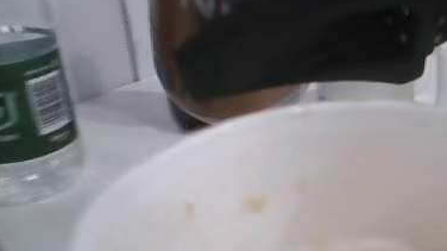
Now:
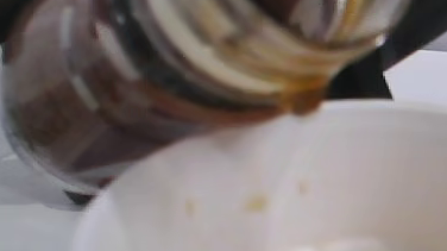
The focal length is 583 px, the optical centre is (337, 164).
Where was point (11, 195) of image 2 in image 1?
[125, 118]
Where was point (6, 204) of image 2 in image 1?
[122, 124]
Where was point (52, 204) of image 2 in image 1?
[161, 126]
